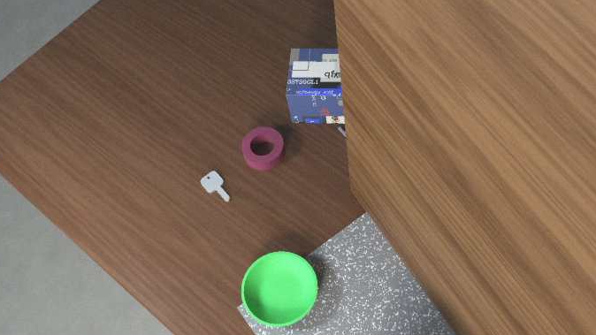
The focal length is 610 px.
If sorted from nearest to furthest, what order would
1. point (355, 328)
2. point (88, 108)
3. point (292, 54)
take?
point (355, 328) → point (292, 54) → point (88, 108)

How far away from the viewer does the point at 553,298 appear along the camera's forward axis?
38.6 cm

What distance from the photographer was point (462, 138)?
386 mm

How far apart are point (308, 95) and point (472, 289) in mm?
334

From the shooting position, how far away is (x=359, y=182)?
69.8cm

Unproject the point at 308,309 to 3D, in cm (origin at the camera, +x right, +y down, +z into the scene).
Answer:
(1.1, 15.7, 67.6)

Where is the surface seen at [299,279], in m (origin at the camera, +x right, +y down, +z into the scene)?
(0.002, 0.130, 0.709)

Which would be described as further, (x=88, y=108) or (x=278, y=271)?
(x=88, y=108)

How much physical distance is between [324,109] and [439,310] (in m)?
0.286

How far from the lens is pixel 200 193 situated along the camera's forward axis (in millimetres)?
785

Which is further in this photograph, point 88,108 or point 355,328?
point 88,108

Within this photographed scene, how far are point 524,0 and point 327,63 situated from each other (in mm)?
527

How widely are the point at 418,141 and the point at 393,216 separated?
0.194 meters

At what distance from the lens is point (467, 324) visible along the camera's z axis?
600mm

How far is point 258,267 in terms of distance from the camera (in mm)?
712

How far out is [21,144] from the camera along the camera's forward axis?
2.797 feet

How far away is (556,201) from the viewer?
0.321 metres
